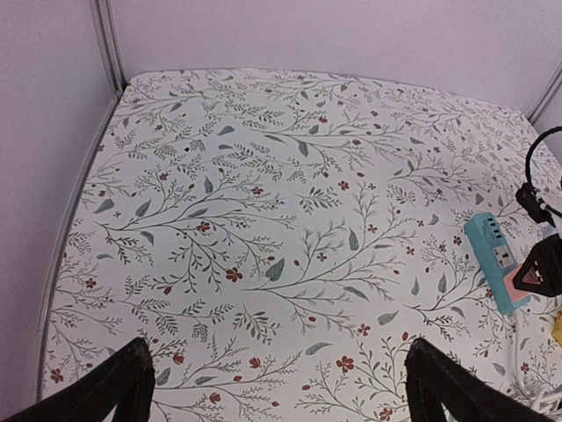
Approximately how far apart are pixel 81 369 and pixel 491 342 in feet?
1.685

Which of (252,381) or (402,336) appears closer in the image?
(252,381)

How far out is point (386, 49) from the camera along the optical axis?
0.573 meters

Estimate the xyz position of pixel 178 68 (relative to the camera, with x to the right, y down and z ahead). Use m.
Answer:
(-0.217, -0.300, 0.580)

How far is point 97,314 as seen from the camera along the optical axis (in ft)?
0.951

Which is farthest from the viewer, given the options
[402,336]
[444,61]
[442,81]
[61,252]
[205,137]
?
[442,81]

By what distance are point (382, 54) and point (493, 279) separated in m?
0.509

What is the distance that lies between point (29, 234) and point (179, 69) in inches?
17.77

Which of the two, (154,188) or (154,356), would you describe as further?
(154,188)

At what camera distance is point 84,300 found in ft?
0.971

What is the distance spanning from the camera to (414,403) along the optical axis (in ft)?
0.265

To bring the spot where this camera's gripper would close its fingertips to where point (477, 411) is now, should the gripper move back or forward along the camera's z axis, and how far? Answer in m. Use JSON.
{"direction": "back", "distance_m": 0.043}

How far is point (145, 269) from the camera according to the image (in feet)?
1.085

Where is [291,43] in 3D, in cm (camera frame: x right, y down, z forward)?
(2.8, -33.7, 56.0)

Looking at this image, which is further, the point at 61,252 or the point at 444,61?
the point at 444,61

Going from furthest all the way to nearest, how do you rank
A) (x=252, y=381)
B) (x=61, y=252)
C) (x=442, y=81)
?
(x=442, y=81), (x=61, y=252), (x=252, y=381)

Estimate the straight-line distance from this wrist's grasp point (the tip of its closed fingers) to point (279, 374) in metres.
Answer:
0.225

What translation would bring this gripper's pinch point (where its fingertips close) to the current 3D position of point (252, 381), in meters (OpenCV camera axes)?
(-0.027, 0.129, 0.180)

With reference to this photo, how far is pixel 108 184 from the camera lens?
39.5cm

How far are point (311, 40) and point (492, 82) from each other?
0.525 meters

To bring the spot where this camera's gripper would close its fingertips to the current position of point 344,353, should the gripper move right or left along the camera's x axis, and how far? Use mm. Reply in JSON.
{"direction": "right", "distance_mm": 72}

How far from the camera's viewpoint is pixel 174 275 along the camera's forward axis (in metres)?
0.331

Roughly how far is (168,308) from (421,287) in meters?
0.313

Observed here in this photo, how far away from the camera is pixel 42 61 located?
29.7cm

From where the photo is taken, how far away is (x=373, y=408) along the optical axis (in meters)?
0.263

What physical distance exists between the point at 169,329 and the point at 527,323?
0.502 m

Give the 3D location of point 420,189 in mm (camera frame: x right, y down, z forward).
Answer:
(230, -27, 450)
